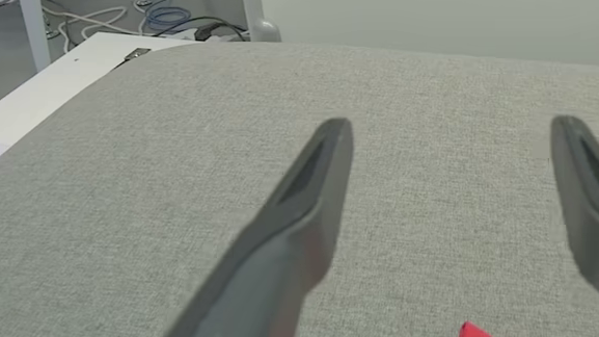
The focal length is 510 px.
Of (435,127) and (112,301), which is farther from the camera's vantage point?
(435,127)

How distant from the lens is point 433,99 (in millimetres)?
390

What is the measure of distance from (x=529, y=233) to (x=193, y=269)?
0.616ft

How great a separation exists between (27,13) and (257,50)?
0.822m

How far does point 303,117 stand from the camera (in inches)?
15.49

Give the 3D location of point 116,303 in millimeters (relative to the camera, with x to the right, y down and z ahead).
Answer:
(-90, 67, 298)

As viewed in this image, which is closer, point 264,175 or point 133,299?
point 133,299

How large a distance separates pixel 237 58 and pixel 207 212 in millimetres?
205

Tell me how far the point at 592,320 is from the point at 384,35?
56.5 centimetres

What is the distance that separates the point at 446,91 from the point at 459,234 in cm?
15.3

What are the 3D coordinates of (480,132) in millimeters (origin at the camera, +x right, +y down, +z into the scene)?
(128, -25, 348)

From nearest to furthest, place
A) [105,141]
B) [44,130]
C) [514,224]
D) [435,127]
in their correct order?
[514,224], [435,127], [105,141], [44,130]

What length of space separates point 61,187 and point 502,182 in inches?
11.38

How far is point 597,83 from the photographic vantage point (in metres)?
0.385

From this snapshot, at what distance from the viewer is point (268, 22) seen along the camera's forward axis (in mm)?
804

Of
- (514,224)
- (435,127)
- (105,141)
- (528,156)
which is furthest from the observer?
(105,141)

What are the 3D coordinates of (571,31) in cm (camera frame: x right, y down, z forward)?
(35.8, -18.0, 60.0)

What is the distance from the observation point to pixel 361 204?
0.316 metres

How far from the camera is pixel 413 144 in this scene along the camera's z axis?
35.0 centimetres

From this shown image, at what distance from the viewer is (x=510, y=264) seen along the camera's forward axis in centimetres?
26.5

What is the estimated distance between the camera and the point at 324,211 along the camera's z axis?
84 millimetres

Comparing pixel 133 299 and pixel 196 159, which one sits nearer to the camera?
pixel 133 299

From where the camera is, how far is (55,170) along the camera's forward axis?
0.401 metres
